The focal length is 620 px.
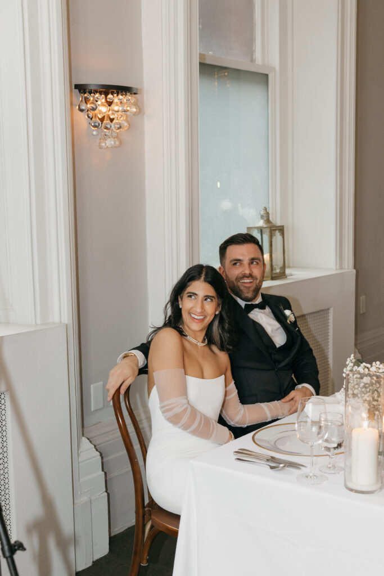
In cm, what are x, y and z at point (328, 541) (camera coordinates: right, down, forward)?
(30, 55, 137)

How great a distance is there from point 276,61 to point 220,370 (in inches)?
96.1

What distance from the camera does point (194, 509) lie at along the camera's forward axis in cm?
161

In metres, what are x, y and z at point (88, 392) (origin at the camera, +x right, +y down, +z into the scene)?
(-0.42, 0.43, 2.55)

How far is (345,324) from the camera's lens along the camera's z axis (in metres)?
4.01

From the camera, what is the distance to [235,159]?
12.0 feet

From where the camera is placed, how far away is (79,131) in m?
2.44

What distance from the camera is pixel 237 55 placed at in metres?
3.68

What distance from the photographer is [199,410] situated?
206 cm

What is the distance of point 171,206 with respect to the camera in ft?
8.87

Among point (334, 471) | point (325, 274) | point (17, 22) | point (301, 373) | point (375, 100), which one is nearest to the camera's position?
point (334, 471)

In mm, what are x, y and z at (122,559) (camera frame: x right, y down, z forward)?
(-274, 1067, 2457)

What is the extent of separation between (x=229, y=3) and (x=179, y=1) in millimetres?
1068

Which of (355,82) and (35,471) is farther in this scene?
(355,82)

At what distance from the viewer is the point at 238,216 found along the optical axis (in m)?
3.66

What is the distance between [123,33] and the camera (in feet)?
8.58

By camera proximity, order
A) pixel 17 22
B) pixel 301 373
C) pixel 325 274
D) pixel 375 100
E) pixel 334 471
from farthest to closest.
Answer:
pixel 375 100 > pixel 325 274 > pixel 301 373 > pixel 17 22 > pixel 334 471

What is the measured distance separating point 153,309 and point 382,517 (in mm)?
1640

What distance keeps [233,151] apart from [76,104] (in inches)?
54.9

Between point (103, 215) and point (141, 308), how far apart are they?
459 millimetres

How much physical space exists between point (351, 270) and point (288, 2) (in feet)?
5.63

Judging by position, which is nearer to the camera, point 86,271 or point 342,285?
point 86,271
